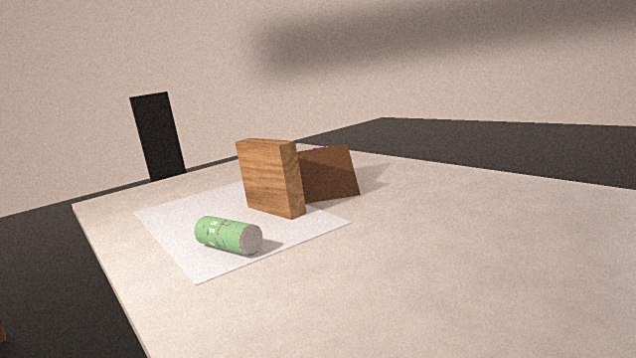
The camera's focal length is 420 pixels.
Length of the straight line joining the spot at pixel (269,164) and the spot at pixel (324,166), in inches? 7.6 in.
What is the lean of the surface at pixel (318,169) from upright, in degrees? 58°.
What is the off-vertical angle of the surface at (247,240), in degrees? 1°.
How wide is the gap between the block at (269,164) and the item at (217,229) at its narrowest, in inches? 4.6 in.
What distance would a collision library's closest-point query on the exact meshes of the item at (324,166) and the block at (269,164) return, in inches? 1.2 in.
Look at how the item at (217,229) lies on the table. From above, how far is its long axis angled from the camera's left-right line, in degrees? 39°.
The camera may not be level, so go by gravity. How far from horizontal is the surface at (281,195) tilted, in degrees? 90°.
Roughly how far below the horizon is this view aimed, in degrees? 16°.
